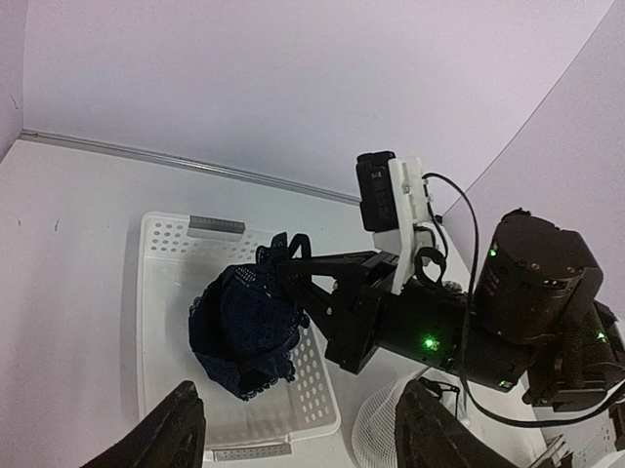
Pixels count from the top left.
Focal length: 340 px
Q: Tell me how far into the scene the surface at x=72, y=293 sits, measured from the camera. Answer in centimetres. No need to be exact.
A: Its depth is about 35 centimetres.
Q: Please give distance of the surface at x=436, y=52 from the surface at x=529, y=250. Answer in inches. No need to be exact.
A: Around 24 inches.
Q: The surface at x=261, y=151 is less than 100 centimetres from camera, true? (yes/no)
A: yes
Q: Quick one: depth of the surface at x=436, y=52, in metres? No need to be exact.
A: About 0.59 metres from the camera.
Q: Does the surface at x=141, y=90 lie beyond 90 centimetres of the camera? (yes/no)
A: no
